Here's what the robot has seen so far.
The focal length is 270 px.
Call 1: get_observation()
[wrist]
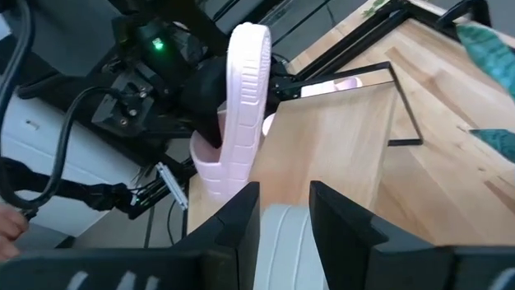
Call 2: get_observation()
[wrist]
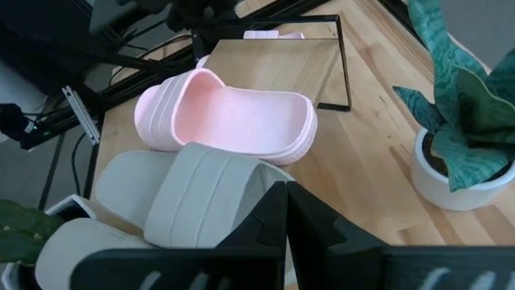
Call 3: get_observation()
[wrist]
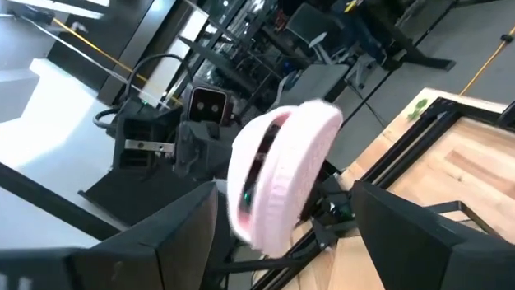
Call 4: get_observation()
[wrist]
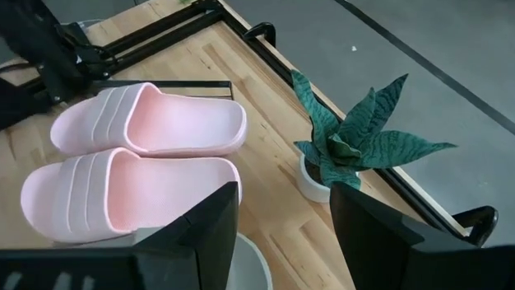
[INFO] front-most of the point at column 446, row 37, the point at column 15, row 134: point at column 15, row 134
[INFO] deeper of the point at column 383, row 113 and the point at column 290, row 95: point at column 290, row 95
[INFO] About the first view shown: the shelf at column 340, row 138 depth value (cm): 35.4
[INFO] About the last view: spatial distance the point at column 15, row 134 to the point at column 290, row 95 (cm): 58.3
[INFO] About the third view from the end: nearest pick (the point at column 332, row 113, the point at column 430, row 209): point at column 430, row 209
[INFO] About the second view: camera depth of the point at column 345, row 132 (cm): 43.4
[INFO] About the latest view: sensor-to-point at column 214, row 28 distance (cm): 69.3
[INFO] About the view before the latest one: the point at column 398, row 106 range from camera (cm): 242.5
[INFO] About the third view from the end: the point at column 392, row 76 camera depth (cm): 45.5
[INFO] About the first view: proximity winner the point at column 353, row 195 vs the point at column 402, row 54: point at column 353, row 195
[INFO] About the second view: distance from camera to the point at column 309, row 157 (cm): 43.6
